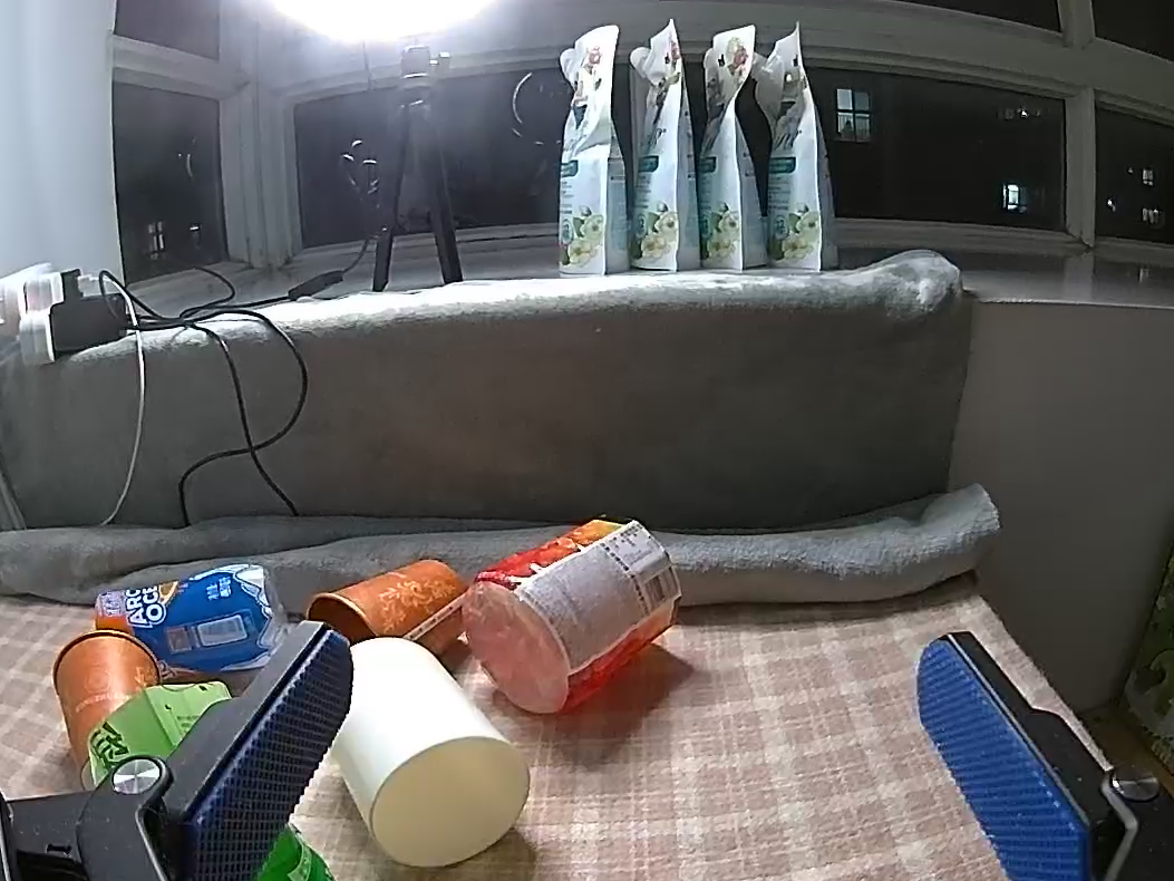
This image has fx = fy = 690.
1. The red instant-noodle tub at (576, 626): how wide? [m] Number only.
0.077
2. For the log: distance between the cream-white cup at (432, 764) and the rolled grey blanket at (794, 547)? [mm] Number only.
261
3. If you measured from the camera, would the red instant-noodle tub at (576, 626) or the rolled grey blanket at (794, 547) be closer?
red instant-noodle tub
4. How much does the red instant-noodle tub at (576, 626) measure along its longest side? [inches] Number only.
4.7
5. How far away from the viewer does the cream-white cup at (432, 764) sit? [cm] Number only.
23.6
